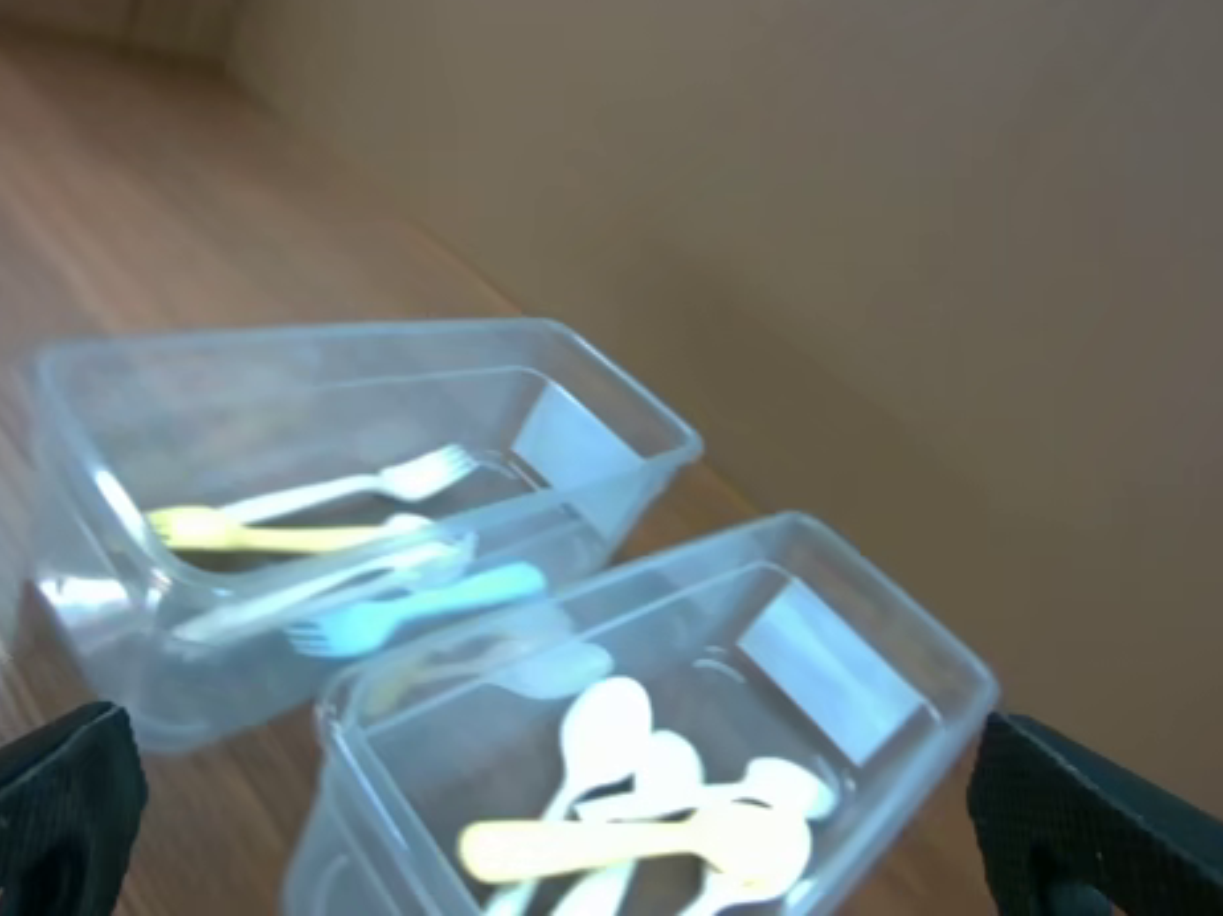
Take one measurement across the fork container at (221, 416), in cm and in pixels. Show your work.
Actual size ≈ 27.7 cm
Opposite edges: (36, 551), (639, 513)
Size in pixels = √((639 − 36)² + (551 − 513)²) = 604 px
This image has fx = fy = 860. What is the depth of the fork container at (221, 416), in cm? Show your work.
Depth = focal length × actual size / size in pixels = 860 × 27.7 / 604 = 39.4 cm
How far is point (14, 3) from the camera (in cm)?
82.5
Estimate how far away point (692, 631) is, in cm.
46.5
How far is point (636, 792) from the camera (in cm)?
36.4
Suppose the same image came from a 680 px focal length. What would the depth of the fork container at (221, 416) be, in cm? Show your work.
Depth = focal length × actual size / size in pixels = 680 × 27.7 / 604 = 31.2 cm
